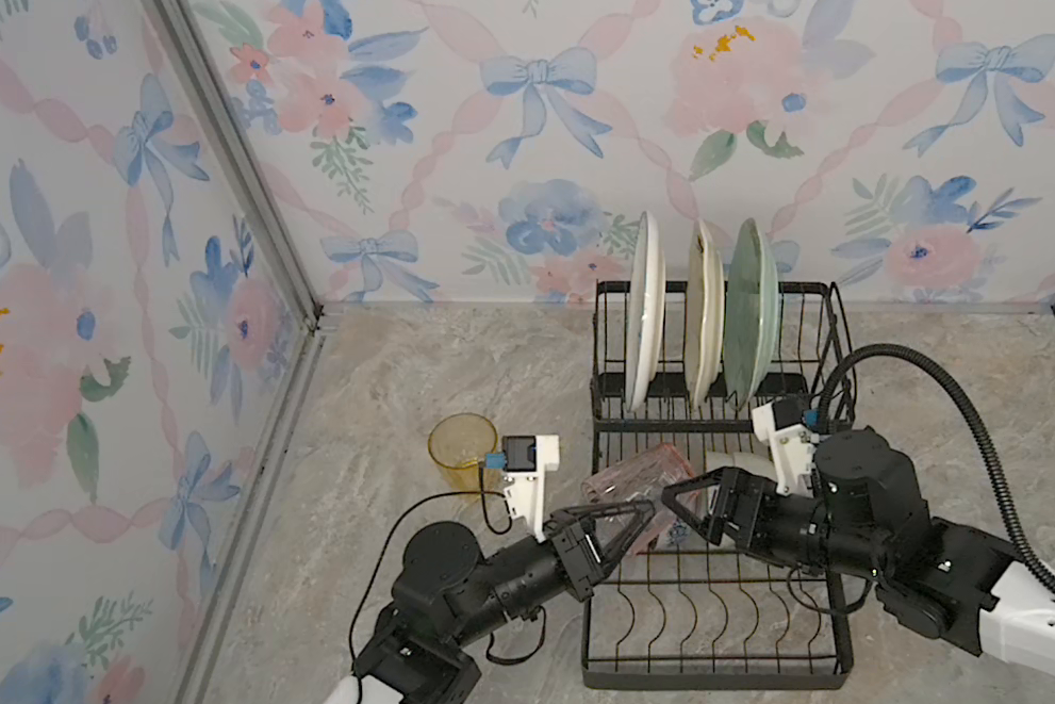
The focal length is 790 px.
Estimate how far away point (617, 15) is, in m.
0.930
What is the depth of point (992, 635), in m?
0.543
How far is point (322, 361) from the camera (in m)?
1.182
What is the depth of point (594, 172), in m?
1.083
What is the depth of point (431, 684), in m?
0.596
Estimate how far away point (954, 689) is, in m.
0.872
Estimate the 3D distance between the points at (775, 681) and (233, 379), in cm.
79.1
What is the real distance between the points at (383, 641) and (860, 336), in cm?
83.5
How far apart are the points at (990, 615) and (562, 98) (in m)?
0.775
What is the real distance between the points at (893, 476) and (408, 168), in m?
0.797
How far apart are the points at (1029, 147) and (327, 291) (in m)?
1.038
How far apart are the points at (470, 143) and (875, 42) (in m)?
0.525
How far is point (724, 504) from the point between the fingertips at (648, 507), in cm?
8.9
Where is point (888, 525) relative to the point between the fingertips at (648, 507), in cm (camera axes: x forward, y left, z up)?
-13.9, -17.5, 0.7
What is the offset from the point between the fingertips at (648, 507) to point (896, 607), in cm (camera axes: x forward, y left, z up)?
-13.9, -18.1, -5.3
